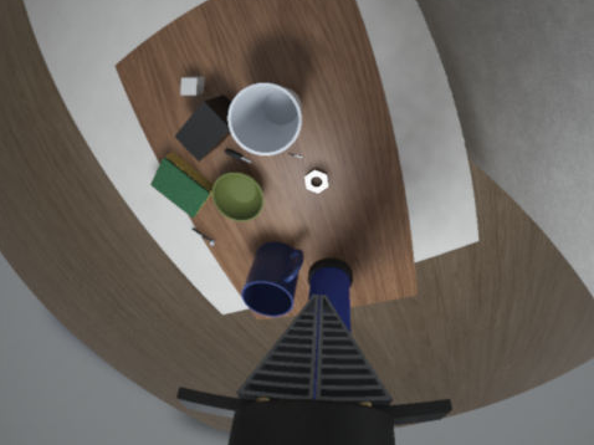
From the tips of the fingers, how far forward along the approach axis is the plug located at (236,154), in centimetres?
~29.0 cm.
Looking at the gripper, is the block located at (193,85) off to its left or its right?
Left.
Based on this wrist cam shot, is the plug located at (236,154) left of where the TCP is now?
Yep.
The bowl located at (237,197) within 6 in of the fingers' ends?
Nope.
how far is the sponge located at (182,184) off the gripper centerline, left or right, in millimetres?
236 mm left.
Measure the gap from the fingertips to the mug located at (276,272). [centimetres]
~29.6 cm.
